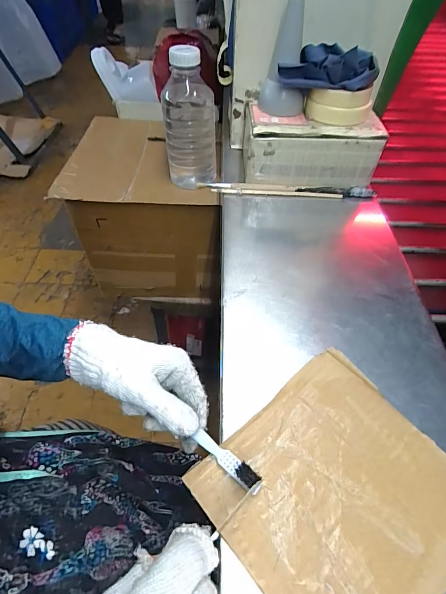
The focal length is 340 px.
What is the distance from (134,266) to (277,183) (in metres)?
0.406

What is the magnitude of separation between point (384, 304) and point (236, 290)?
0.173 metres

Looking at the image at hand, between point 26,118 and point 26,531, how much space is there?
2772mm

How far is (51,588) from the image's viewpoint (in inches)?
9.85

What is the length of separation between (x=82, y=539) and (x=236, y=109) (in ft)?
1.966

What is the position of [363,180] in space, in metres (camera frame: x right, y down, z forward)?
(0.214, -0.178, 0.523)

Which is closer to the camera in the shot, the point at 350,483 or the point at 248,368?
the point at 350,483

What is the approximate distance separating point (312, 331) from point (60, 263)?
1467 millimetres

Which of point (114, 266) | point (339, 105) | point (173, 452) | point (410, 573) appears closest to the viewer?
point (410, 573)

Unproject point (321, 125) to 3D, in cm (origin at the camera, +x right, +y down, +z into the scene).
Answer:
(13.9, -24.2, 48.5)

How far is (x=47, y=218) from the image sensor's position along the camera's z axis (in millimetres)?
1887

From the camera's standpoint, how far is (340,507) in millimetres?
258

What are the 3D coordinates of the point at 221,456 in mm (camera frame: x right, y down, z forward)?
(-1, 129, 276)

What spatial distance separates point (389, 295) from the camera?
1.343 ft

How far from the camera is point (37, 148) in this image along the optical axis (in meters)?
2.251

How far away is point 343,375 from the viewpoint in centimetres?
32.2

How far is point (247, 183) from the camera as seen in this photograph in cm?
52.9

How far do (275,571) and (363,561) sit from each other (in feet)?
0.203

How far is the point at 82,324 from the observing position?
1.056 feet

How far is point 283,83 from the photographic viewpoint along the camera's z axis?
479mm

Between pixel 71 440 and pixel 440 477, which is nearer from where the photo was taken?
pixel 440 477

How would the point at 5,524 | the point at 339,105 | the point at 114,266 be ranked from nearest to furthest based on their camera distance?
the point at 5,524
the point at 339,105
the point at 114,266

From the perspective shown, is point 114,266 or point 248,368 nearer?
point 248,368
